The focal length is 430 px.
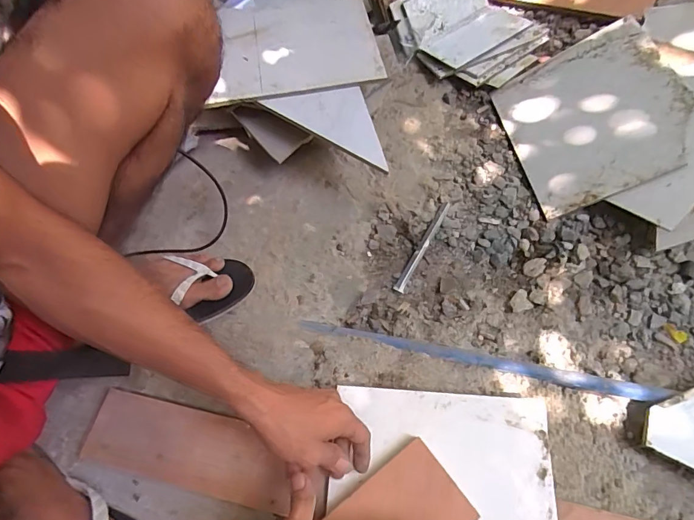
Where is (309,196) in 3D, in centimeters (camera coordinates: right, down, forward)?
(-6.4, -10.9, 73.3)

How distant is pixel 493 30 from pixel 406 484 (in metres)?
0.820

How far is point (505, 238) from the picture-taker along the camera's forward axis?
2.257 feet

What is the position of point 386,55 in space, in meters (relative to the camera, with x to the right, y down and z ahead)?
(0.072, -0.368, 0.772)

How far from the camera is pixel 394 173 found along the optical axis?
2.452 feet

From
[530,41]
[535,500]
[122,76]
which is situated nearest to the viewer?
[122,76]

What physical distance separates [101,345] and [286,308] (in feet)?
0.956

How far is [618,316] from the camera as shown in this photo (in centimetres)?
62.8

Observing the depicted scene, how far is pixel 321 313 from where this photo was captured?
632 millimetres

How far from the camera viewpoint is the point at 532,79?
2.597 feet

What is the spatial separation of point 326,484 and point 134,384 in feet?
0.954

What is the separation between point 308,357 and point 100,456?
280 mm

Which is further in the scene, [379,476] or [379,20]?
[379,20]

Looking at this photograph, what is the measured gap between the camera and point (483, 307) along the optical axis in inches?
25.14

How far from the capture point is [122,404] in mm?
555

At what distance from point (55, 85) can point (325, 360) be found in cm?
42.6

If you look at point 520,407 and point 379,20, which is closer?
point 520,407

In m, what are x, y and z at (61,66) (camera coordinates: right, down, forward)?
(-0.227, -0.154, 0.341)

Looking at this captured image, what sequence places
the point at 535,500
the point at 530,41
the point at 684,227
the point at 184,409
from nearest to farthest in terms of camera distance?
the point at 535,500 → the point at 184,409 → the point at 684,227 → the point at 530,41

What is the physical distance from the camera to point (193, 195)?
2.436 ft

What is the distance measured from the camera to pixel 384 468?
0.483 metres

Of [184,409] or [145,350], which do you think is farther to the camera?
[184,409]

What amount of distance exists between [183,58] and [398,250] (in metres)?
0.426
